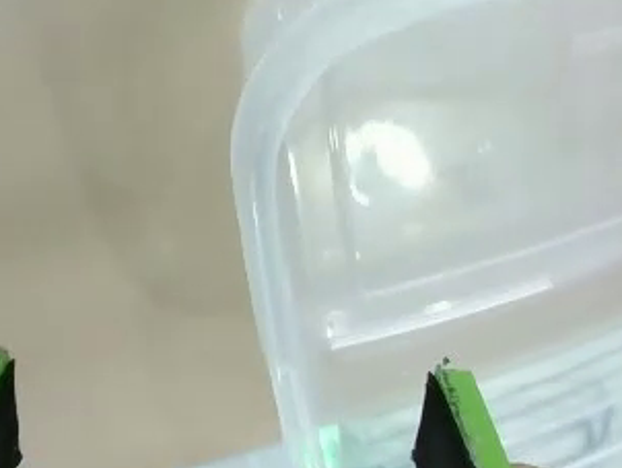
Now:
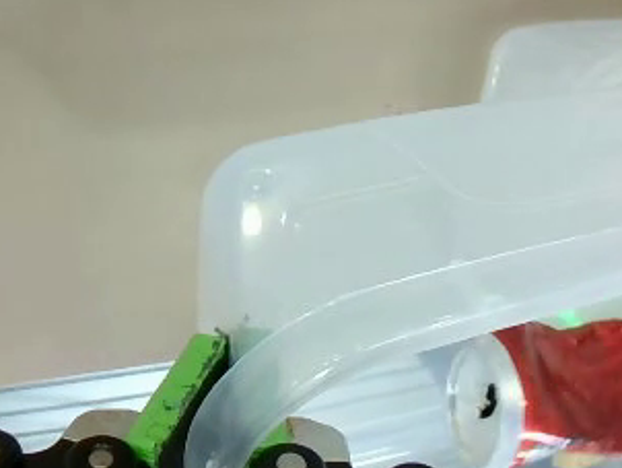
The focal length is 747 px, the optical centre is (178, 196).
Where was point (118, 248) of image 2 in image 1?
out of view
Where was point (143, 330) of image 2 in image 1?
out of view
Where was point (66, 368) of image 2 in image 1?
out of view
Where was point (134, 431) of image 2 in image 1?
on the gripper
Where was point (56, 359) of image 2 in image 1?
out of view
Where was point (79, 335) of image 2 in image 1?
out of view
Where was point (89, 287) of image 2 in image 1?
out of view
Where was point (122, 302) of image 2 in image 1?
out of view
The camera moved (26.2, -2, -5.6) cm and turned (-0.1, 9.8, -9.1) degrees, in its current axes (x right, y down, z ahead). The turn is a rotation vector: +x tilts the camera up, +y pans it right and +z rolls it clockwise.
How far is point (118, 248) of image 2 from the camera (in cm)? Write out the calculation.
In image 1: out of view, so can't triangulate
Estimated depth ≈ 39.1 cm
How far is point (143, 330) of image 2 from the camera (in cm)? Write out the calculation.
In image 1: out of view, so can't triangulate
Estimated depth ≈ 42.4 cm
